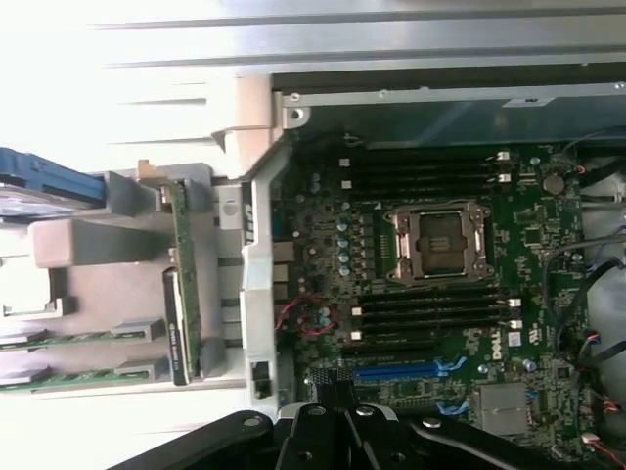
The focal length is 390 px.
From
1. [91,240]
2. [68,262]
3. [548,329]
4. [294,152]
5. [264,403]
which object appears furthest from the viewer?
[548,329]

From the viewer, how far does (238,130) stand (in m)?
0.215

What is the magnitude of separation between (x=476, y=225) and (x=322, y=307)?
164mm

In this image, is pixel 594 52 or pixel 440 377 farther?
pixel 594 52

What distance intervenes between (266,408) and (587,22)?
47.5 cm

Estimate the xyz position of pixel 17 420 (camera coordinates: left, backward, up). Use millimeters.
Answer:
(286, -369, -175)

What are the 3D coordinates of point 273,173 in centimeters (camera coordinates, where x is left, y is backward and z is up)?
(2.3, -22.8, 3.9)

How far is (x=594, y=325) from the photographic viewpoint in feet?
1.249

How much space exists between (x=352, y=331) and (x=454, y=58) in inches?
11.47

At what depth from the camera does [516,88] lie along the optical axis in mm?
219

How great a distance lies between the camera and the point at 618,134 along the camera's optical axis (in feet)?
1.122

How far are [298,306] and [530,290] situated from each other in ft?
0.728

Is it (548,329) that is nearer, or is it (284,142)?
(284,142)

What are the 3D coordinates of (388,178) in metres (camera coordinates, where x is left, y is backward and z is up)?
(-0.072, -0.362, 0.057)

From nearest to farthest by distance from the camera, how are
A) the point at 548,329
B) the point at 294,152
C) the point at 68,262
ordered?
1. the point at 68,262
2. the point at 294,152
3. the point at 548,329

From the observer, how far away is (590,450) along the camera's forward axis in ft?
1.193

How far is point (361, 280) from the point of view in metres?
0.362

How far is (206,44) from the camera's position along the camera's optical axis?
385mm

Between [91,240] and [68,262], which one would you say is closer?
[68,262]

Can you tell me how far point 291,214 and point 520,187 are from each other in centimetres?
22.1

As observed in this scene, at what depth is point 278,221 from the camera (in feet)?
1.173

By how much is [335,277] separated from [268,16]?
0.272 m

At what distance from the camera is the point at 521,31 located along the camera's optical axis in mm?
390
